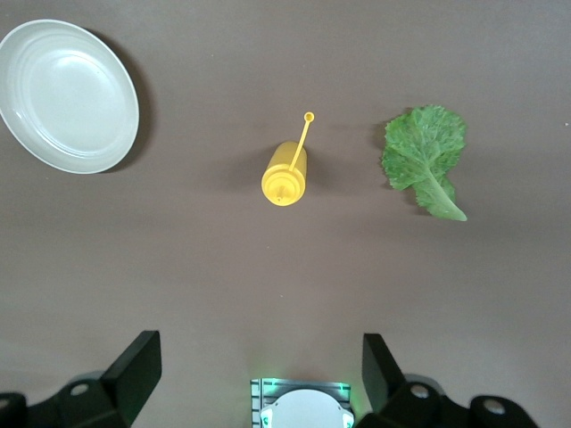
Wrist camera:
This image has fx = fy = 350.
aligned with the yellow squeeze bottle seen at column 284, row 176 within 0.04 meters? (yes/no)
Answer:
no
Need the left-right offset of the leaf seen at column 425, row 137 wrt the fingertips. [meters]
Answer:
0.199 meters to the right
What depth does the camera see the yellow squeeze bottle seen at column 284, row 176 at (meters)?
Answer:
0.359 meters
Can you tell how far the leaf seen at column 425, row 137 is from the camera (meters)?
Answer:
0.463 meters
I'd like to know the vertical offset, gripper frame, from my fingers' line to the leaf seen at column 425, row 137. [meters]
Answer:
0.129 meters up
